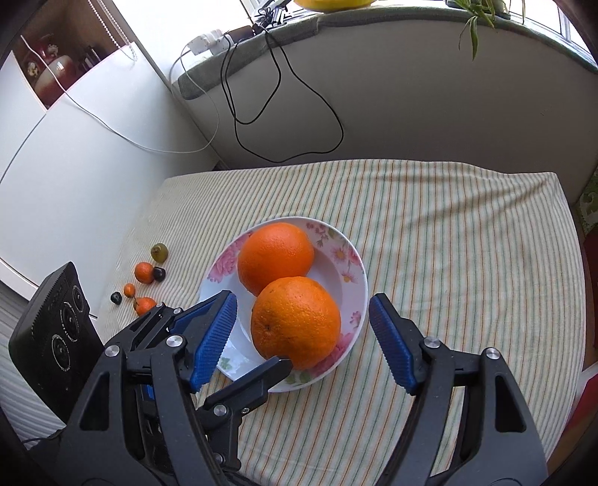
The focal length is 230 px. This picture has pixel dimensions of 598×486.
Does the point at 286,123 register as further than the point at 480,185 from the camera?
Yes

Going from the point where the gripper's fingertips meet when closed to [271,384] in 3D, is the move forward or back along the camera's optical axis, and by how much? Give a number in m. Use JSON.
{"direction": "back", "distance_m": 0.020}

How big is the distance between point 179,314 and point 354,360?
0.15 metres

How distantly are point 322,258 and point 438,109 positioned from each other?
394 millimetres

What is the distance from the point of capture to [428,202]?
231mm

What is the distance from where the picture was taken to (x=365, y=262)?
0.23 m

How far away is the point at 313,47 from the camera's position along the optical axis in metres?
0.33

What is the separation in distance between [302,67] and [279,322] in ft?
1.49

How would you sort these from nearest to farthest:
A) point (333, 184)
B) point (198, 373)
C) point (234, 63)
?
1. point (198, 373)
2. point (333, 184)
3. point (234, 63)

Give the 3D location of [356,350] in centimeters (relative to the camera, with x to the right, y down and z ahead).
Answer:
(4.9, 10.1, 18.2)

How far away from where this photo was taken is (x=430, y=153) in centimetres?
44.7

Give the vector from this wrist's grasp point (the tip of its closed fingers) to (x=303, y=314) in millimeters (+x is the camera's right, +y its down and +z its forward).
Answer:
(1, 15, 17)

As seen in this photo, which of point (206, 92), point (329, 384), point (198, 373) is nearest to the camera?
point (198, 373)

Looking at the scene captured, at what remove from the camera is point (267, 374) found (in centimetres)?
10.6

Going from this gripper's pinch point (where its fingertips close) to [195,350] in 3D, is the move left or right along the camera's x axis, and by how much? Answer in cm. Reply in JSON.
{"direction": "left", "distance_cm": 3.9}

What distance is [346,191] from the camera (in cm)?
28.5

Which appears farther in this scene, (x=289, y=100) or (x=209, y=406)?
(x=289, y=100)

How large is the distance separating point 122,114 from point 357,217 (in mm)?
602

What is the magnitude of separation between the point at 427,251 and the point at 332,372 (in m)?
0.15

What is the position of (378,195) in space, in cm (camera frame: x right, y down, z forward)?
(9.3, -4.9, 26.3)

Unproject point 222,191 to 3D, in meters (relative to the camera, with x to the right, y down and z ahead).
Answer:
(-0.136, -0.079, 0.380)

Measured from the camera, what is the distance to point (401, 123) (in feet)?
1.36

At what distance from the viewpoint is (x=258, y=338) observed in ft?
0.51

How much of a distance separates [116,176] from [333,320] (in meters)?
0.58

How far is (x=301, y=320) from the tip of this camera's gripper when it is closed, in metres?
0.02

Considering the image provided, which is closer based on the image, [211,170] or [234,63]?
[234,63]

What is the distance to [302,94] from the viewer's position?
1.401ft
